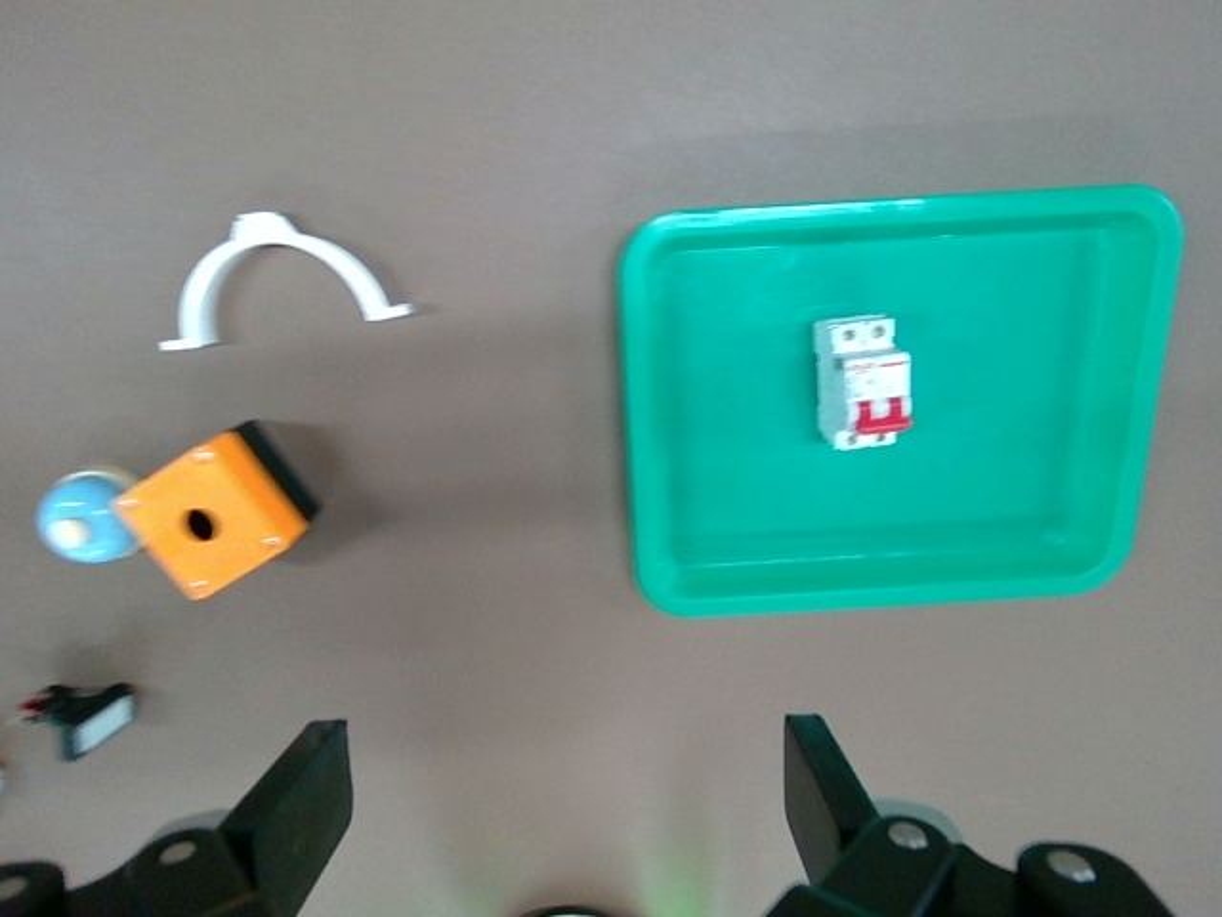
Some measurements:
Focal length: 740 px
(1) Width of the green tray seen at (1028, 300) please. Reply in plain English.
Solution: That'd be about 0.335 m.
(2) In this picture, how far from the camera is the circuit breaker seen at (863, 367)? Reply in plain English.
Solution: Close to 0.425 m.
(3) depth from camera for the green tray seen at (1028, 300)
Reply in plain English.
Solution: The camera is 0.468 m from the green tray seen at (1028, 300).
